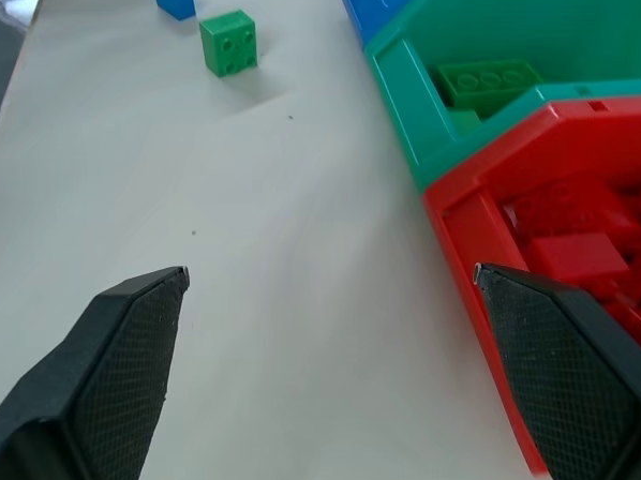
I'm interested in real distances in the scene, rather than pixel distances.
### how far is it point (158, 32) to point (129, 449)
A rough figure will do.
Best guess: 340 millimetres.

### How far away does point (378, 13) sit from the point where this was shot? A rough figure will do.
Maybe 273 millimetres.

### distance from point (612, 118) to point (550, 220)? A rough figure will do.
Somewhere around 47 millimetres.

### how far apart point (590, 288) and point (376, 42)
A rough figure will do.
Looks like 183 millimetres.

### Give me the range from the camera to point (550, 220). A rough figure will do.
Depth: 190 millimetres.

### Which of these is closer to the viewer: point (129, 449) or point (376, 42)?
Point (129, 449) is the nearer one.

